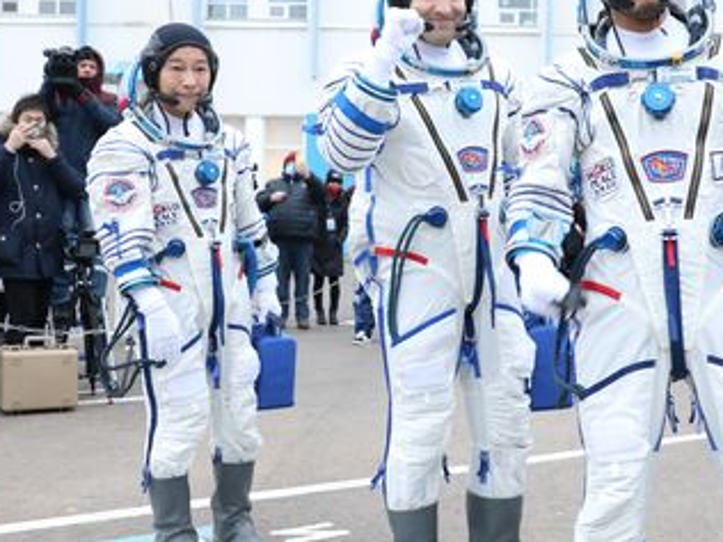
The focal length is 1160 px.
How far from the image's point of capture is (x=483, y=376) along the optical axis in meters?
4.31

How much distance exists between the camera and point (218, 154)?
16.8 feet

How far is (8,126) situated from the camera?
9.08 m

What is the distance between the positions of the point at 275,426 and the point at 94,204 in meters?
3.71

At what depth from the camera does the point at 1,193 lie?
9000mm

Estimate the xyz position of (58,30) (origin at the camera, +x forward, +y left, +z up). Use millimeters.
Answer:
(24133, 5972, 4787)

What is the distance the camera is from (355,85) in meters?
3.98

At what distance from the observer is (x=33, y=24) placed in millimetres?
24097

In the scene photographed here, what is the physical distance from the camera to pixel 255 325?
210 inches

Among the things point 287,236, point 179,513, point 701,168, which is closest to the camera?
point 701,168

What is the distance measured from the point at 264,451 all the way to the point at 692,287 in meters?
4.63

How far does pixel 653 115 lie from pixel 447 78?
1.10 m

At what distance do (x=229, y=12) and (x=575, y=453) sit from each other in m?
18.8

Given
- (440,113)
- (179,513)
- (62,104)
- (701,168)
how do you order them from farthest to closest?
(62,104) → (179,513) → (440,113) → (701,168)

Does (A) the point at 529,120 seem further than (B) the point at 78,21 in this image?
No

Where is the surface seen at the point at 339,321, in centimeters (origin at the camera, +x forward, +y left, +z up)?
(1563, 27, -67)

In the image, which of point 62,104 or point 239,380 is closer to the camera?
point 239,380

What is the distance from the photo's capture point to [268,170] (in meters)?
24.2

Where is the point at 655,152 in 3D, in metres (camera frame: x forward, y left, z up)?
(3.37, -0.87, 0.35)

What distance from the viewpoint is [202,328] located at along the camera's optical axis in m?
5.04

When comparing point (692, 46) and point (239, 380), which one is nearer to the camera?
point (692, 46)

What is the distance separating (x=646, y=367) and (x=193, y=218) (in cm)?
231

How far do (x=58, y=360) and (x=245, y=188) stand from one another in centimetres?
416
